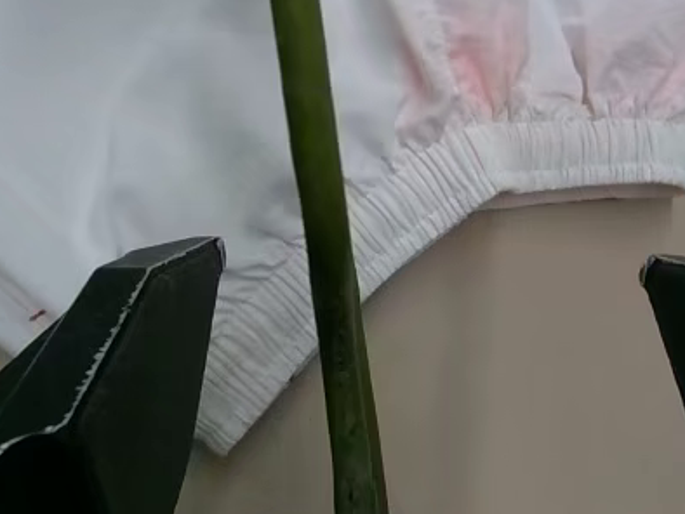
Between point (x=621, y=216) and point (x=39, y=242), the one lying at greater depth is point (x=621, y=216).
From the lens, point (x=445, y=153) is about 22.9 cm away.
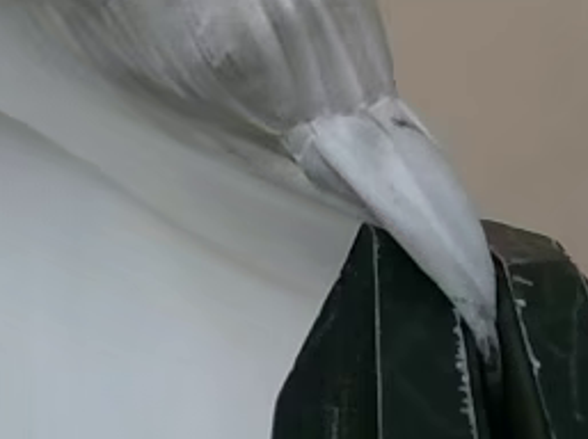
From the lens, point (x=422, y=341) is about 6.6 cm away.
